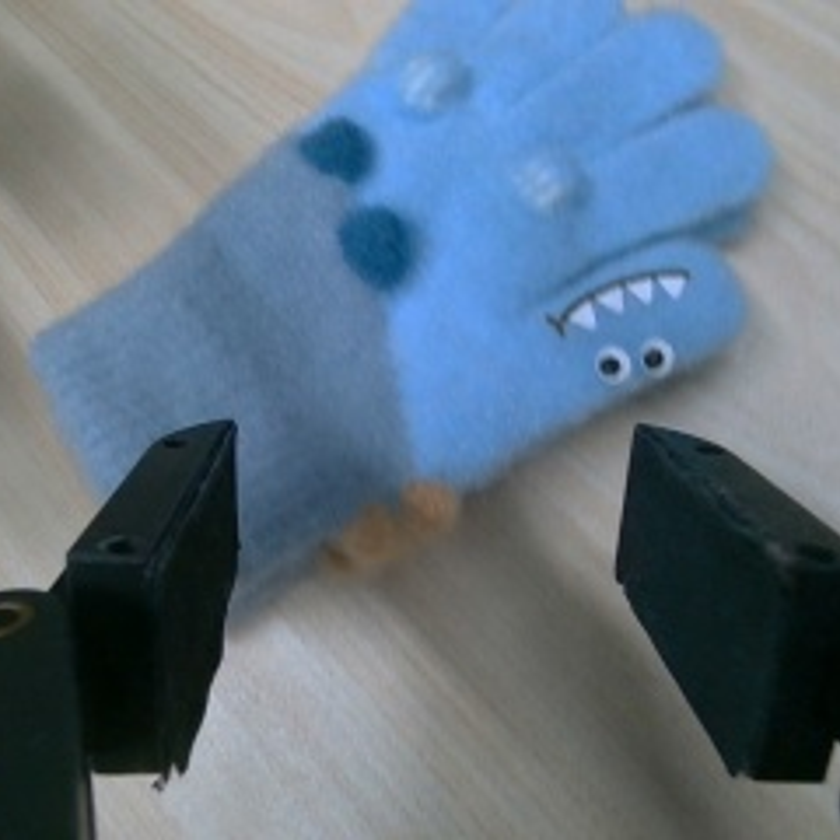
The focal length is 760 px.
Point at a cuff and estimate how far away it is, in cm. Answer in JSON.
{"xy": [215, 372], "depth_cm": 12.4}
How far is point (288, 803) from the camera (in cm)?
13.0
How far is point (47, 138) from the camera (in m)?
0.180
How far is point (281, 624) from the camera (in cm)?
13.8
